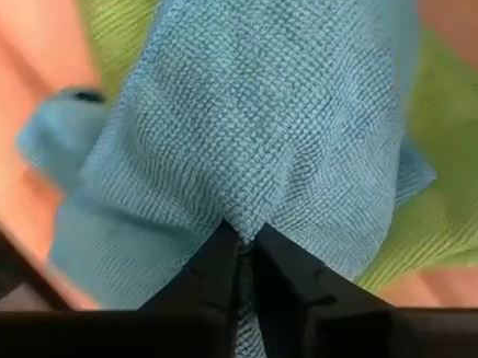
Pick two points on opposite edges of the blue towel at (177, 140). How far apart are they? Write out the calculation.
Real span ≈ 15.9 cm
Edges: (25, 156), (403, 117)
Span in pixels = √((403 − 25)² + (156 − 117)²) = 380 px
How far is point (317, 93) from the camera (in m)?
0.108
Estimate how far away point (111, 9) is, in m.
0.143
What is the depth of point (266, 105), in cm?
10.5
